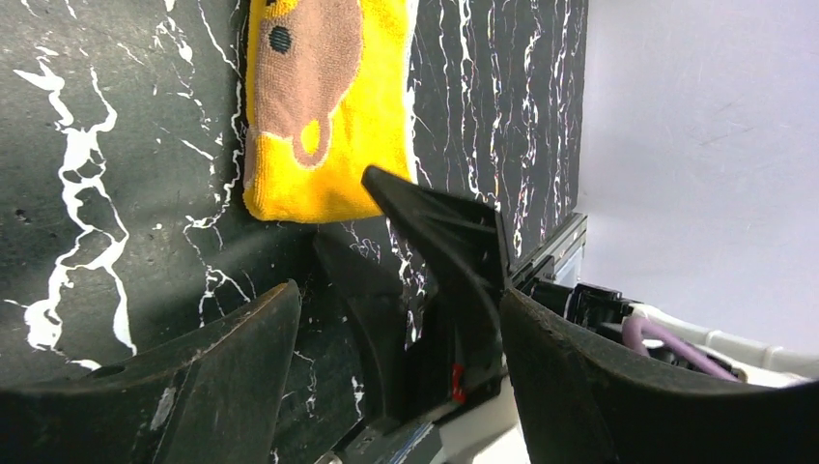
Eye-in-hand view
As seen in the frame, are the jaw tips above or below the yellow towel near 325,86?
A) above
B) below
B
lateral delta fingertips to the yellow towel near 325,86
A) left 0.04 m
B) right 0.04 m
A
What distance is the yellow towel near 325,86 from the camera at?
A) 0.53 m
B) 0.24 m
B
